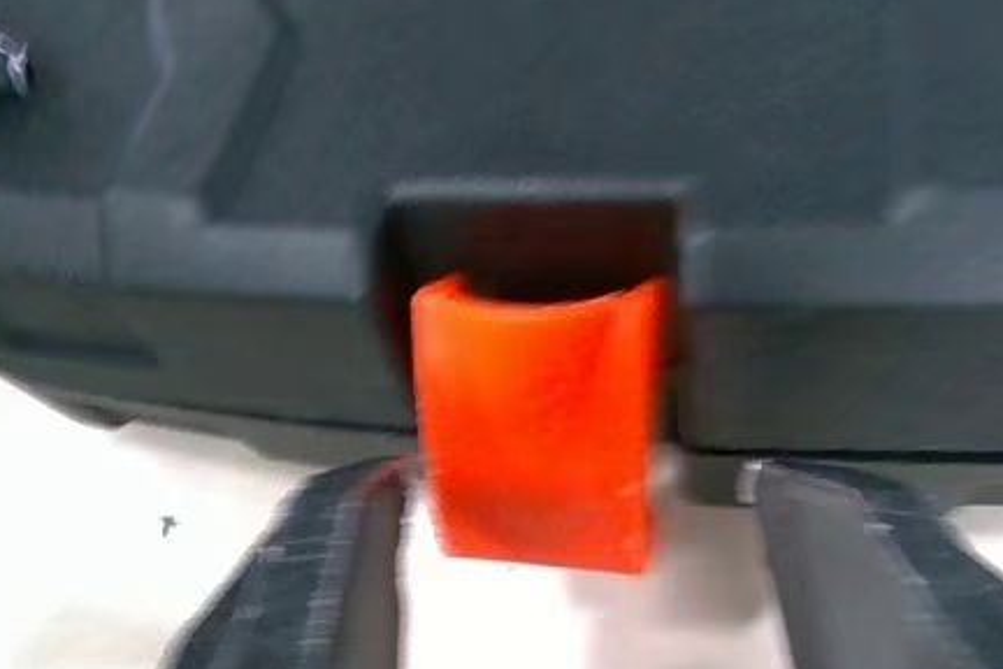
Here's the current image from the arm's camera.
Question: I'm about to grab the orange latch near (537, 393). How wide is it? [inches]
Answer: 1.0 in

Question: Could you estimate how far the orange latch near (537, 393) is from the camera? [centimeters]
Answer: 9.7 cm

